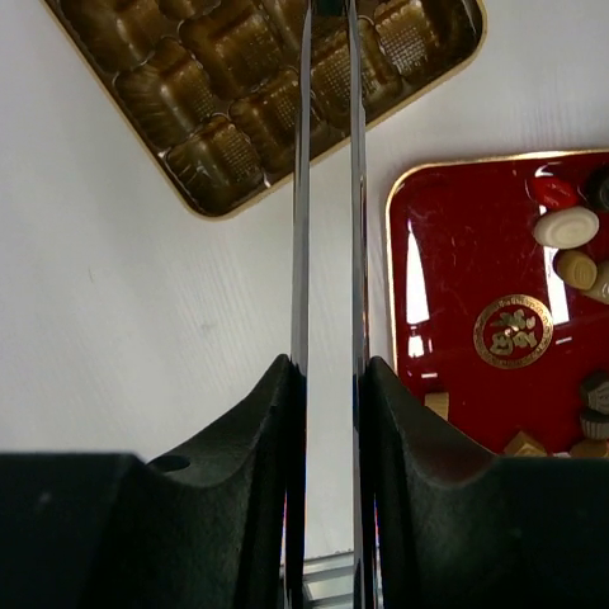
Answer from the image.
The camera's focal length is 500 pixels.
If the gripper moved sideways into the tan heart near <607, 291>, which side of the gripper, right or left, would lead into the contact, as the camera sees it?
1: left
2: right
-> 2
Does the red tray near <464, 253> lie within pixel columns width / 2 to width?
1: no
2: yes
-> 2
